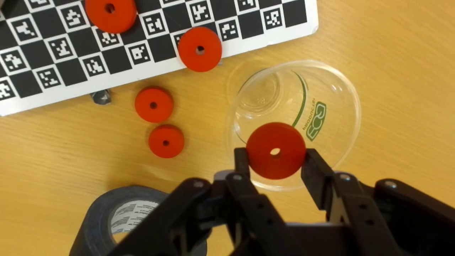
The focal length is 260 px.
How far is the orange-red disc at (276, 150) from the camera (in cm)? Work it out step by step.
Actual size ~ 3.6 cm
Opposite edges: (271, 122), (282, 178)
Size in pixels = sqrt((282 - 271)**2 + (178 - 122)**2) = 57 px
Depth = focal length * actual size / size in pixels = 260 * 3.6 / 57 = 16.4 cm
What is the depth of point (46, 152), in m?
0.270
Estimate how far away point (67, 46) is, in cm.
21.7
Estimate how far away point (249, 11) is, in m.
0.224
